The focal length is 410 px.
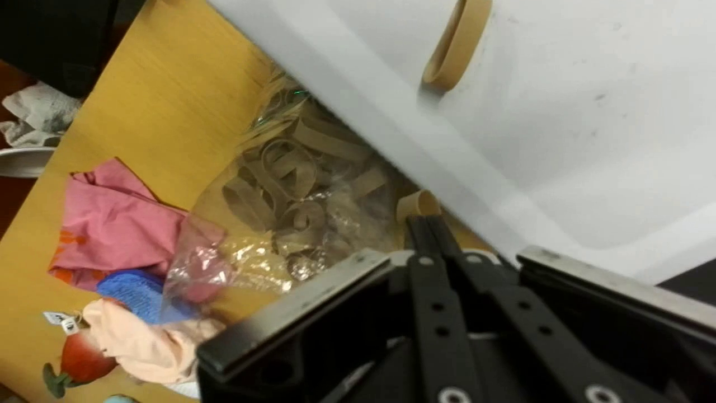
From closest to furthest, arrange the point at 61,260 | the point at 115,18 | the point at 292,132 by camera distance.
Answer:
the point at 292,132
the point at 115,18
the point at 61,260

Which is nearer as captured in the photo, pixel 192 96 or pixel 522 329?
pixel 522 329

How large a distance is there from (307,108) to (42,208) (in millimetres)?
465

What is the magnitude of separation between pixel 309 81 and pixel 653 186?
0.221 metres

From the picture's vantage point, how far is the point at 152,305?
20.06 inches

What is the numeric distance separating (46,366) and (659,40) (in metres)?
0.917

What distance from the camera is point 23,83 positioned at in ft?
2.124

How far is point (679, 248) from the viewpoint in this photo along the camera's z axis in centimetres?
28.1

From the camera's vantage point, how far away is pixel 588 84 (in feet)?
0.735

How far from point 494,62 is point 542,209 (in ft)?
0.354

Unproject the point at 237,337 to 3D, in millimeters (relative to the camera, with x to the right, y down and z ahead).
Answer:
(-26, 29, 88)

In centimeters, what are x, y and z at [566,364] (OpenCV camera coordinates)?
(3.8, 3.0, 7.5)

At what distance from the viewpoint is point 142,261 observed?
1.576 ft

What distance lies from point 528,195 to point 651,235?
92 mm

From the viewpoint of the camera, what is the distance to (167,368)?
0.580m

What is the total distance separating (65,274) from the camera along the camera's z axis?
47.3cm

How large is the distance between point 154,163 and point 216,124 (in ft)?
0.332

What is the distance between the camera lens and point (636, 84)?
0.222m

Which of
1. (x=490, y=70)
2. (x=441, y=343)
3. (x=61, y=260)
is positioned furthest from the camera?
(x=61, y=260)

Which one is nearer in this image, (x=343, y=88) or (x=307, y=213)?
(x=343, y=88)

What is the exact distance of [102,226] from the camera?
1.630ft

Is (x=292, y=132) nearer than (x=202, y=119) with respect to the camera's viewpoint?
Yes

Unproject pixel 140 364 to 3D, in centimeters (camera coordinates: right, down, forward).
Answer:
(-30.7, 23.0, 58.1)
